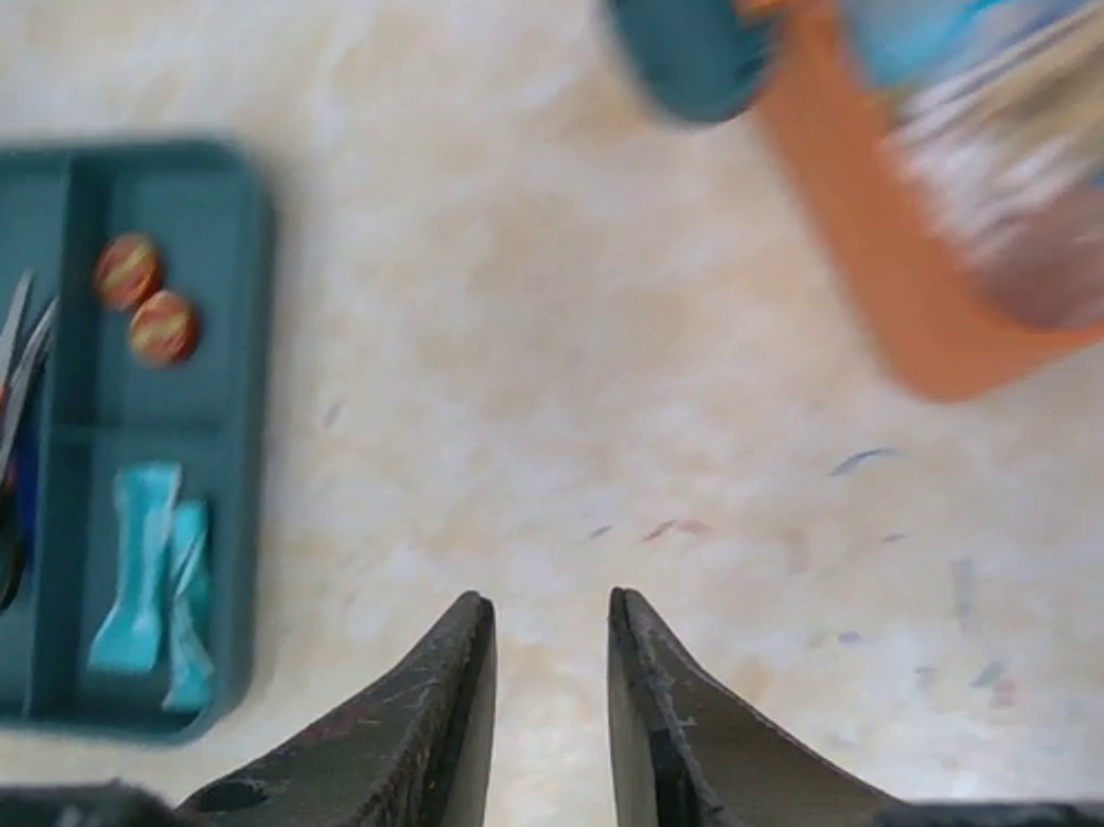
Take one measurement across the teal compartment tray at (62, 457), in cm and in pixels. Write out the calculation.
True size ≈ 21.5 cm
Opposite edges: (42, 726), (87, 146)
Size in the image = √((87 − 42)² + (726 − 146)²) = 582 px
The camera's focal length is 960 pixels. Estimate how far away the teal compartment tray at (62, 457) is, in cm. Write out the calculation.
Depth = focal length × true size / size in the image = 960 × 21.5 / 582 = 35.5 cm
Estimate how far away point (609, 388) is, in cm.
33.3
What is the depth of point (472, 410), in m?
0.341
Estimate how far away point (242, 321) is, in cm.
33.7
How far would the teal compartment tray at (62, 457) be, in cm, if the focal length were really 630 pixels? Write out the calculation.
Depth = focal length × true size / size in the image = 630 × 21.5 / 582 = 23.3 cm
